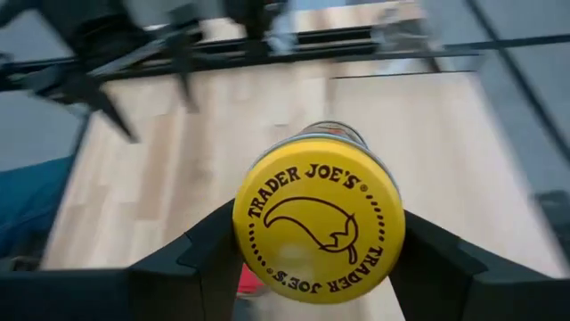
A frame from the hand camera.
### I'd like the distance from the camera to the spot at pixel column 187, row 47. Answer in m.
It's roughly 0.299 m from the lens.

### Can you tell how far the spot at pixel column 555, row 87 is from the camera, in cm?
The spot at pixel column 555, row 87 sits about 163.7 cm away.

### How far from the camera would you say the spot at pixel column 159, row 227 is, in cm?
Roughly 47.9 cm.

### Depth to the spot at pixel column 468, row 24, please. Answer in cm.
The depth is 195.3 cm.

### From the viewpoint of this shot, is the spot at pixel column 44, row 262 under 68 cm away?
Yes.

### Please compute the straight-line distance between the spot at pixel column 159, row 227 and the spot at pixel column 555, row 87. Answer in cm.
They're about 217.0 cm apart.

